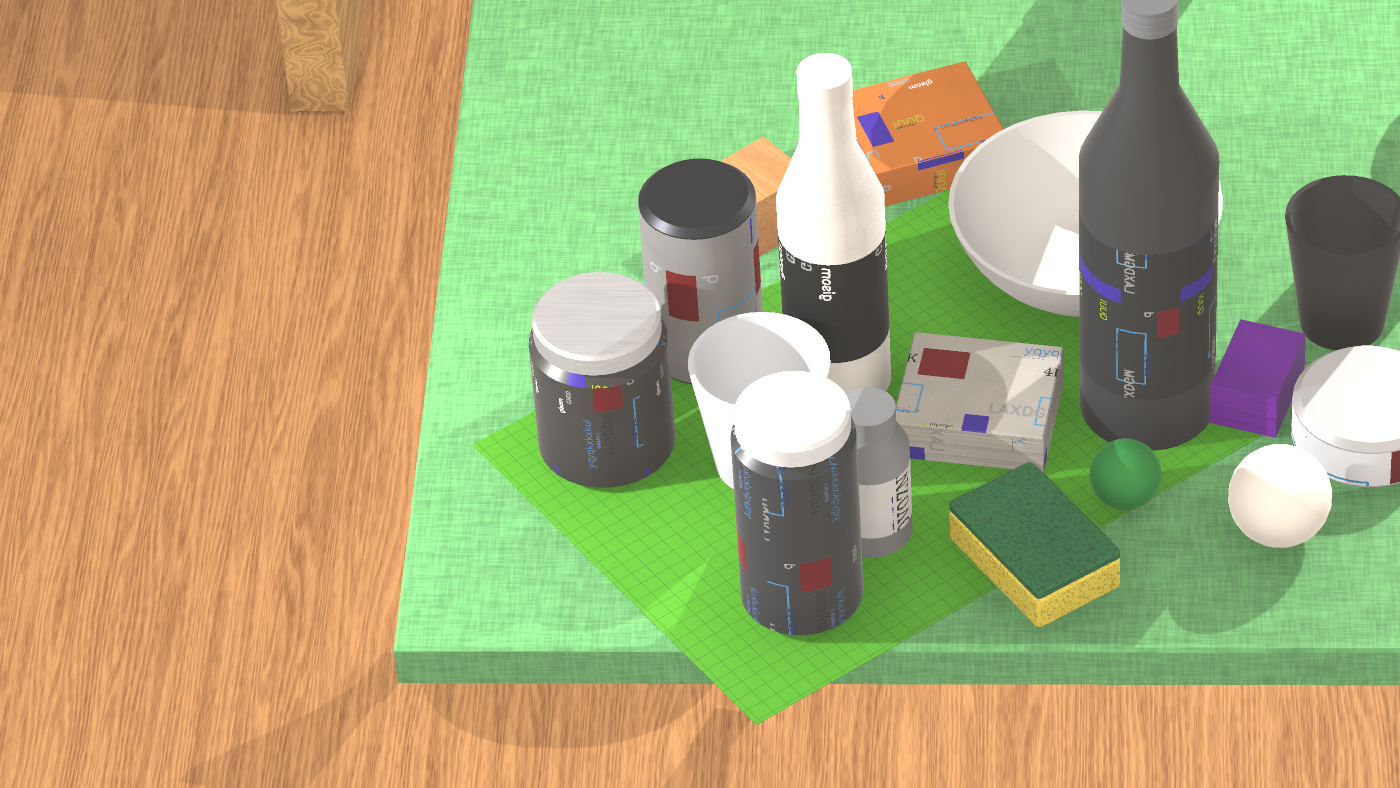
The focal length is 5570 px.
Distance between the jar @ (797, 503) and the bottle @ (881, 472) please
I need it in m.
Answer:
0.09 m
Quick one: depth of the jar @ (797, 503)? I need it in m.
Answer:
2.95 m
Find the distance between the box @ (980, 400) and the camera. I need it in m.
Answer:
3.11 m
